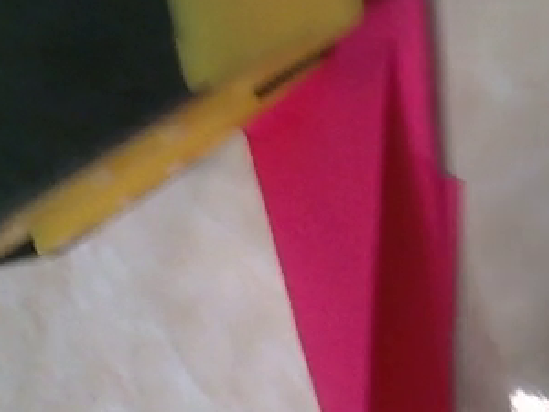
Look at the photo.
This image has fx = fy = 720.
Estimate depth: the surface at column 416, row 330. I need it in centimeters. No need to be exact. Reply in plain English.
In this image, the depth of the surface at column 416, row 330 is roughly 11 cm.
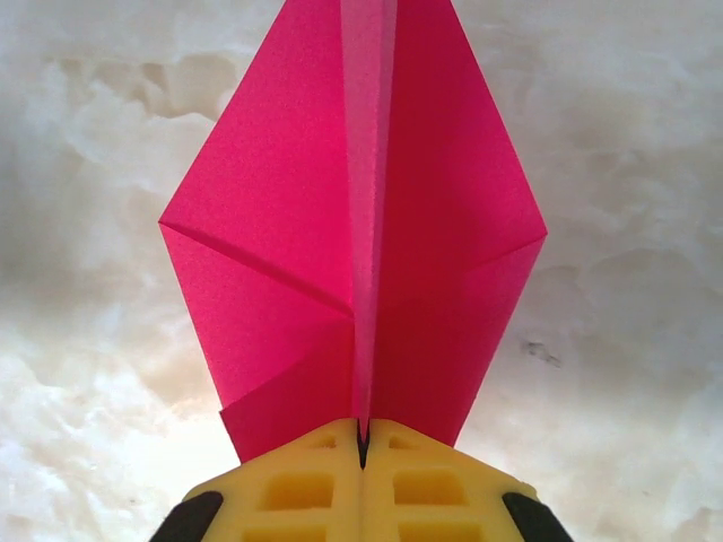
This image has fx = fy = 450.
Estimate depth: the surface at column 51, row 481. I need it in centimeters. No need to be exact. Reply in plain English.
In this image, the depth of the surface at column 51, row 481 is roughly 18 cm.
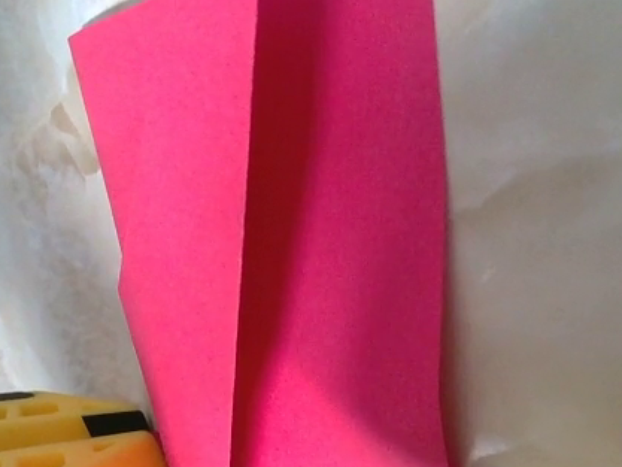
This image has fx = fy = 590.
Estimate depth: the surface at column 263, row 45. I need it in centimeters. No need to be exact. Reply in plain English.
In this image, the depth of the surface at column 263, row 45 is roughly 10 cm.
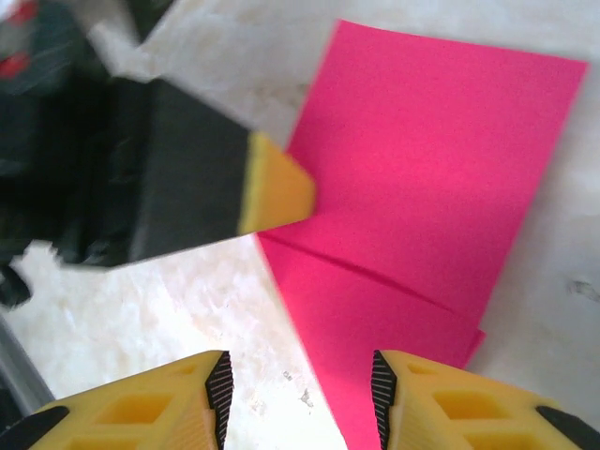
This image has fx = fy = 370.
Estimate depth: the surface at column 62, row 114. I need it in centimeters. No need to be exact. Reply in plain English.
In this image, the depth of the surface at column 62, row 114 is roughly 10 cm.
